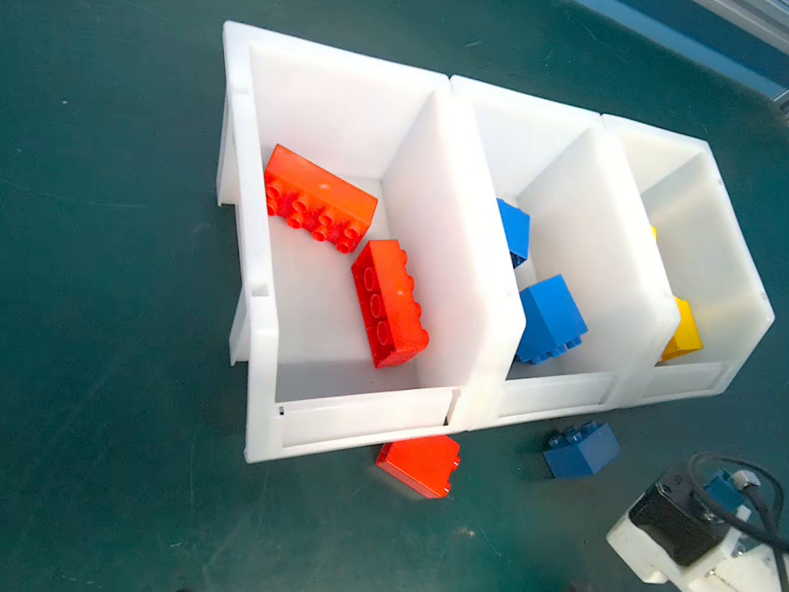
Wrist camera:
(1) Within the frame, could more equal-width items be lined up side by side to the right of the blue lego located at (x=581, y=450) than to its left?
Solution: no
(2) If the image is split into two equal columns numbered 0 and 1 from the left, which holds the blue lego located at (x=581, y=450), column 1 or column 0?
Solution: column 1
